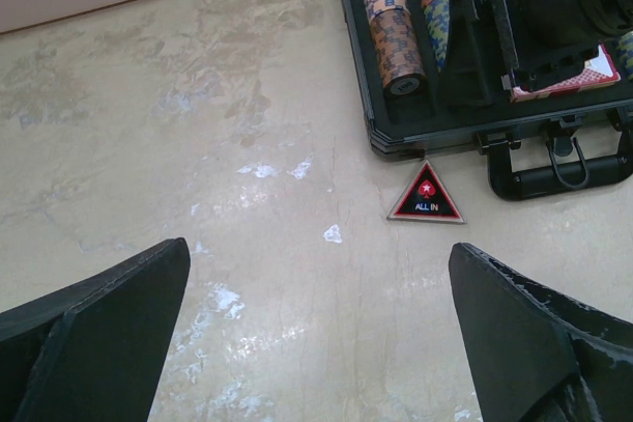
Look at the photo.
The forward distance from the fingertips along the approach axis to the case handle at column 519, row 186 is 17.1cm.
Laterally, the case handle at column 519, row 186 lies away from the gripper tips by 16.3cm to the right.
